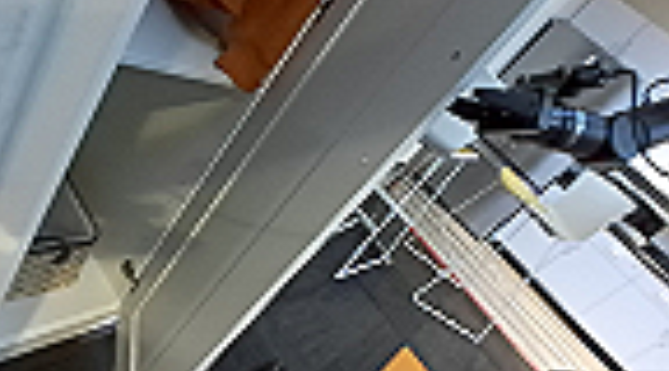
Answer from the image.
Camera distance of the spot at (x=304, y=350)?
143 cm

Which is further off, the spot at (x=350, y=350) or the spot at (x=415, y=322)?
the spot at (x=415, y=322)

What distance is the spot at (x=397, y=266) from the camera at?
234 cm

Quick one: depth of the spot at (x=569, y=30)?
286 cm

